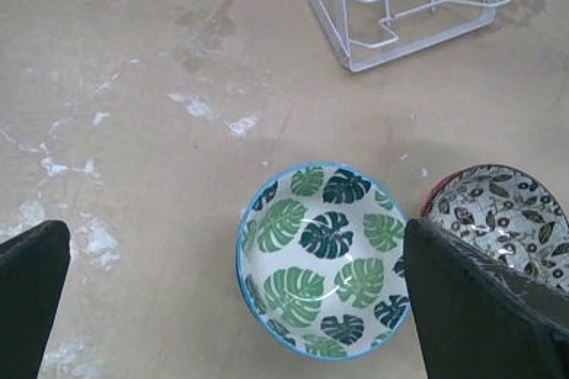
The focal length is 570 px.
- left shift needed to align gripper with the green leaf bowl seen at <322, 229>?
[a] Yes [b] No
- b
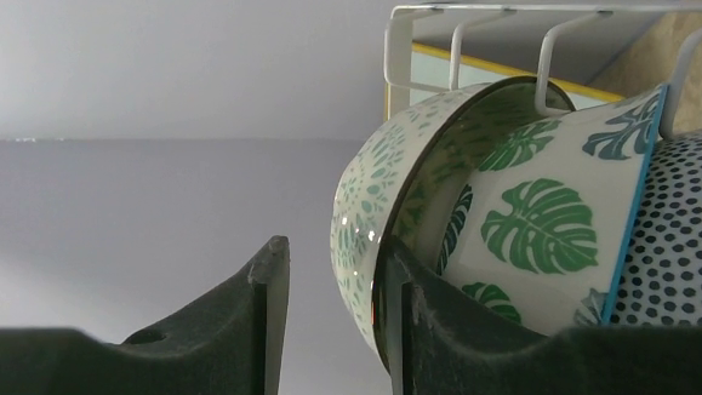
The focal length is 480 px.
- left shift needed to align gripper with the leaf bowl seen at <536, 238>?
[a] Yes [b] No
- b
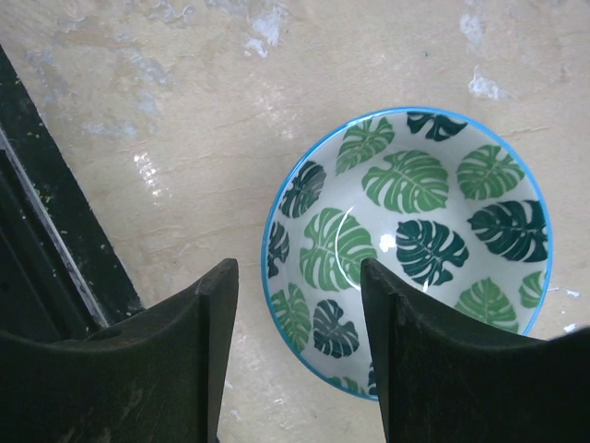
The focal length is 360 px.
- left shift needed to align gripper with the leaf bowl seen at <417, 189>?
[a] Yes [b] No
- b
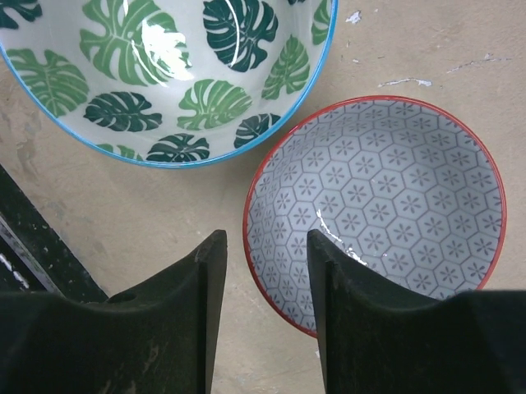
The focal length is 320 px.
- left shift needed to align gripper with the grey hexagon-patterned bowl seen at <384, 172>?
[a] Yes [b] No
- b
